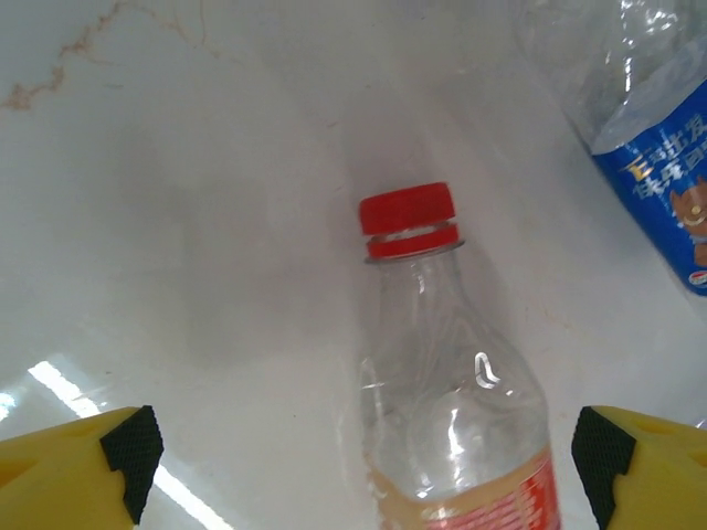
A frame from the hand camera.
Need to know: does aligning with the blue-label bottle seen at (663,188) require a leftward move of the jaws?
no
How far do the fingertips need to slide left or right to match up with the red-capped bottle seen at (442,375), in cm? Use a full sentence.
The lateral move that lines the hand up with the red-capped bottle seen at (442,375) is 2.5 centimeters right.
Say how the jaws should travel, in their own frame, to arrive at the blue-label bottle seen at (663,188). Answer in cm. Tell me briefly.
Move 10.8 centimeters right, 3.0 centimeters up and 8.1 centimeters forward.
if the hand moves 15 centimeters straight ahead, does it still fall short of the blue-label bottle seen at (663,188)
no
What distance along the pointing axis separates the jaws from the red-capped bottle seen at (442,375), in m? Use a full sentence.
In the pointing direction, the distance still to close between the jaws and the red-capped bottle seen at (442,375) is 0.036 meters.
